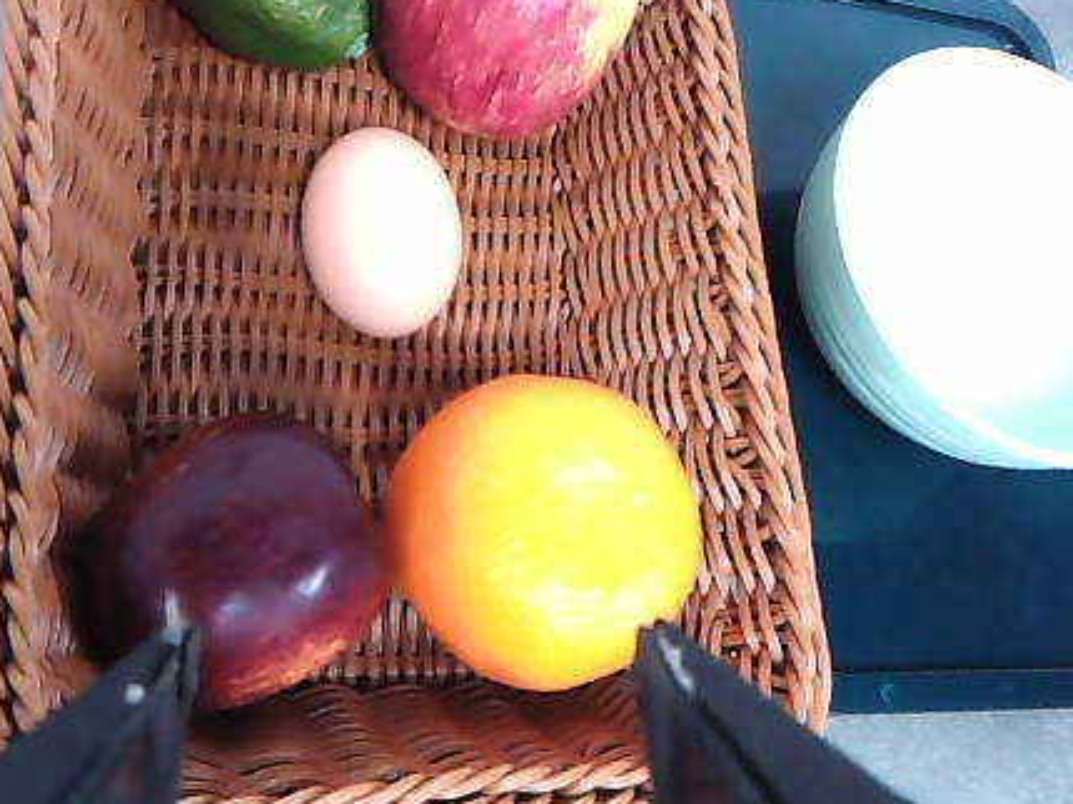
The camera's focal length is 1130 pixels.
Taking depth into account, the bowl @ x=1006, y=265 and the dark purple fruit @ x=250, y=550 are 31cm apart.
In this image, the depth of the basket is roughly 25cm.
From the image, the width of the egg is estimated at 4cm.
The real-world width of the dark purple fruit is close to 7cm.
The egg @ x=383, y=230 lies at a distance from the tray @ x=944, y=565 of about 22cm.
